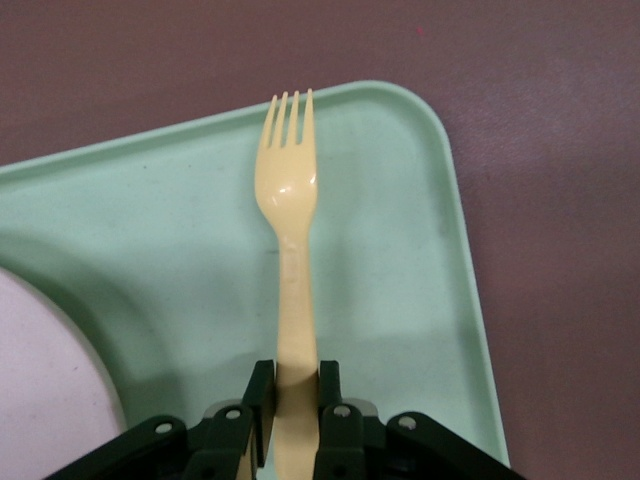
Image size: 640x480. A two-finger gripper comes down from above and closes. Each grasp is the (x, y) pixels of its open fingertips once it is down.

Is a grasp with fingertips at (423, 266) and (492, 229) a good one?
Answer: Yes

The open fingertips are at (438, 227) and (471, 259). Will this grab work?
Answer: No

